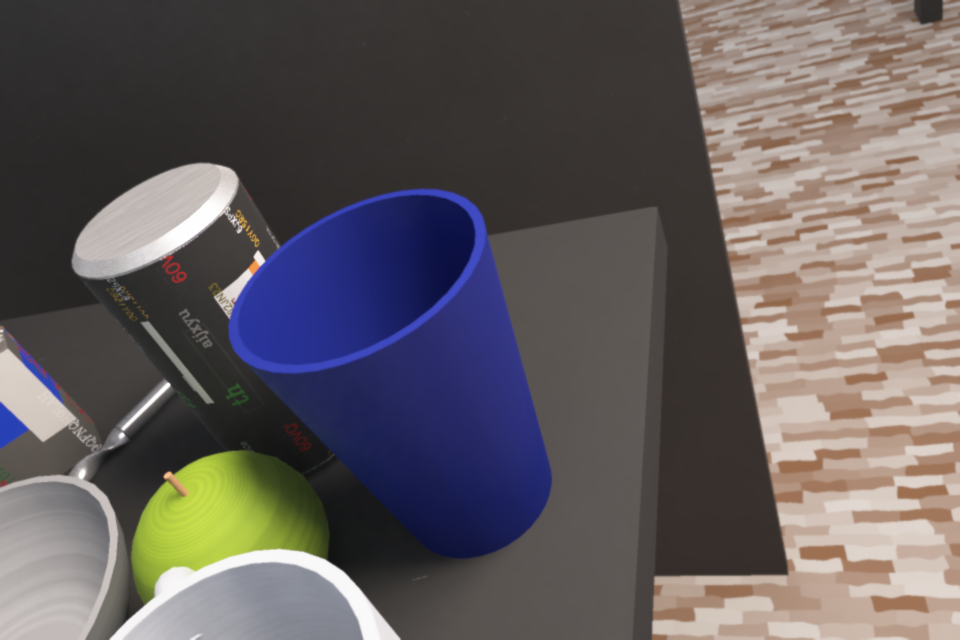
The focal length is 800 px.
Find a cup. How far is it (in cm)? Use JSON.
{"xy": [415, 387], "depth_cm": 21.6}
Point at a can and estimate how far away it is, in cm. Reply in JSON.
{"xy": [186, 298], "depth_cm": 27.8}
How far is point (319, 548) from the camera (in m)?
0.27
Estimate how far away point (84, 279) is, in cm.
27.8
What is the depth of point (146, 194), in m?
0.30
